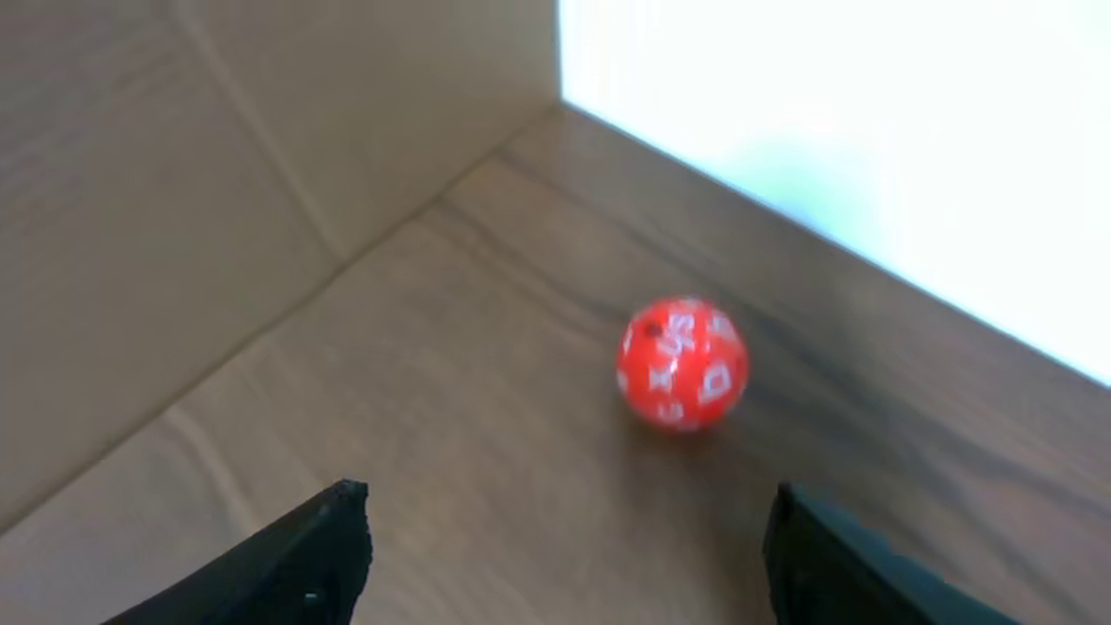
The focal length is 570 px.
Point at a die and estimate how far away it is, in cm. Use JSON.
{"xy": [683, 365], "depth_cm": 25.0}
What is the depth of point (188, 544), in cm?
27.9
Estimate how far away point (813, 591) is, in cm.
8.2
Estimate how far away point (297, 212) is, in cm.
32.1
